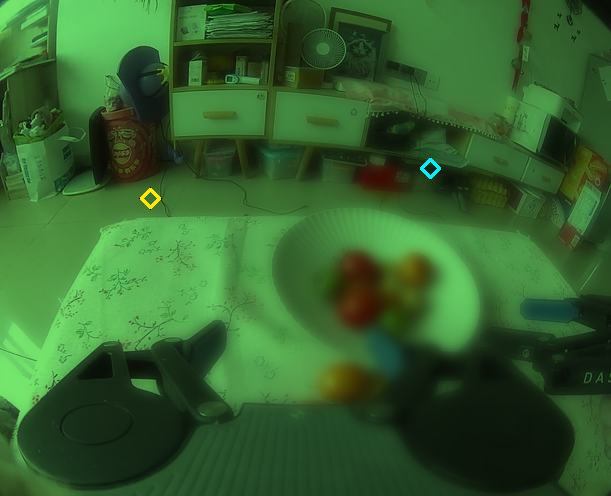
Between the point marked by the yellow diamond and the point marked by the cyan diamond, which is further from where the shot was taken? the point marked by the cyan diamond
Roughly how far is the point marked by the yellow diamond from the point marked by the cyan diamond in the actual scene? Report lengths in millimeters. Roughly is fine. about 1247 millimetres
